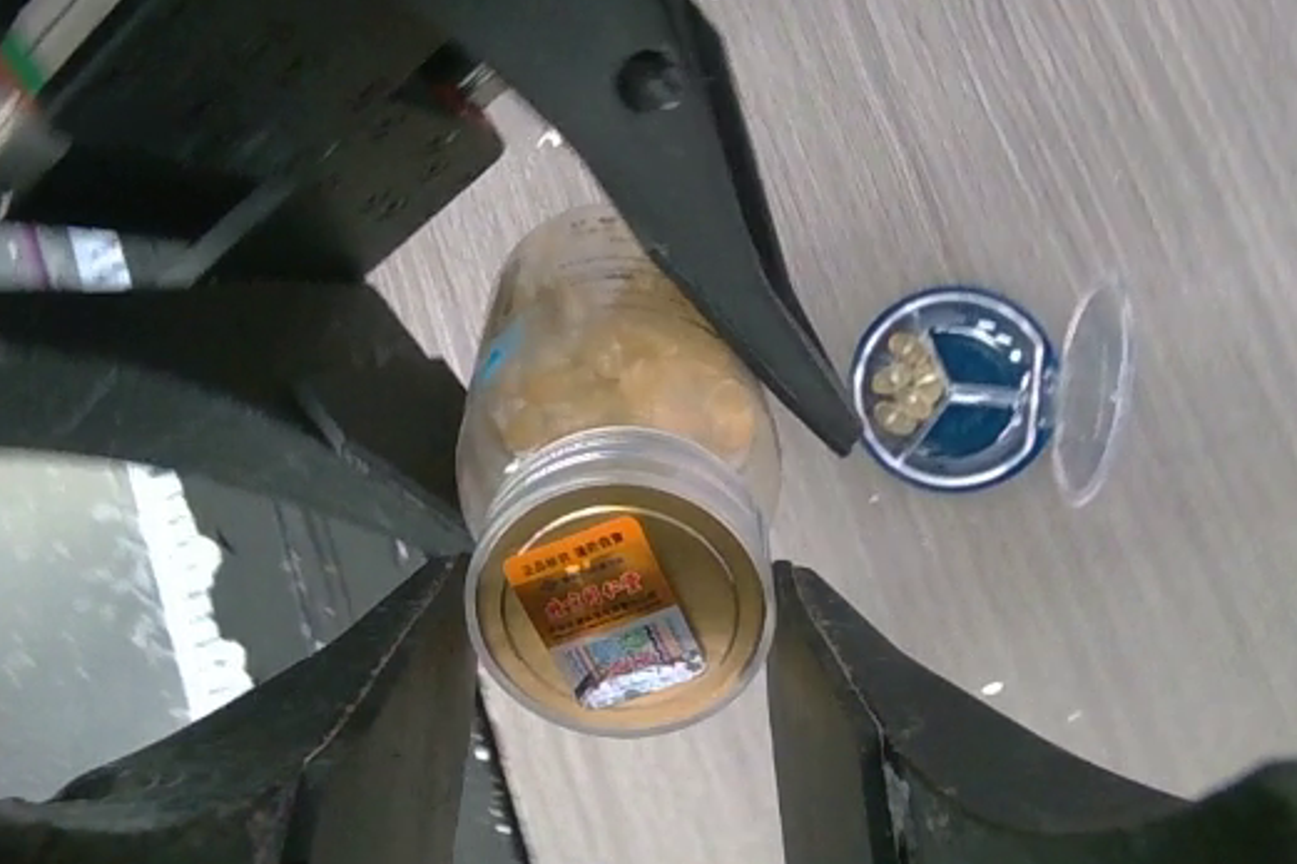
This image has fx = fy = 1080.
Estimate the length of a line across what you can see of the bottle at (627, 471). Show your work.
Physical span: about 5.0 cm
Edge pixels: (459, 471), (780, 471)
Apparent span = 780 - 459 = 321 px
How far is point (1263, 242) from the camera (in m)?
0.376
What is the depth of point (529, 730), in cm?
43.3
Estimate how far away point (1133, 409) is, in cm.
38.4
